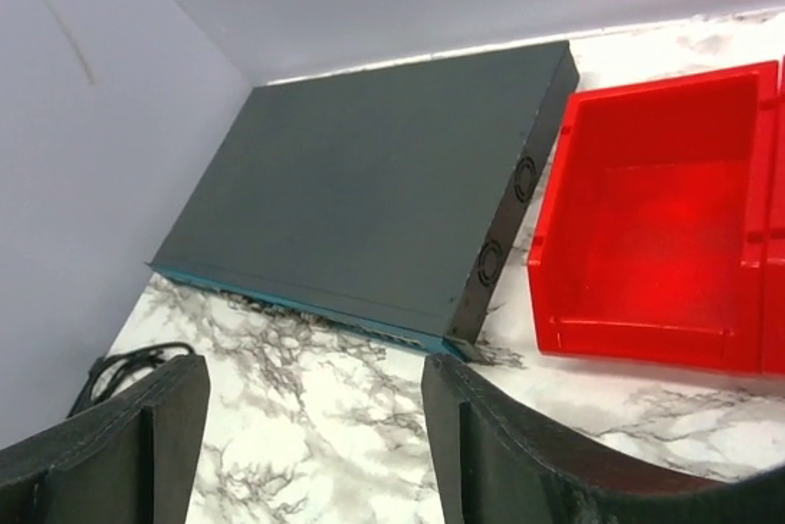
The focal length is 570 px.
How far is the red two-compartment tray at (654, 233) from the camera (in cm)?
36.7
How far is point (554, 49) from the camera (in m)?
0.483
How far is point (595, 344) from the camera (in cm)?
35.3
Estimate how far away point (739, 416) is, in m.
0.321
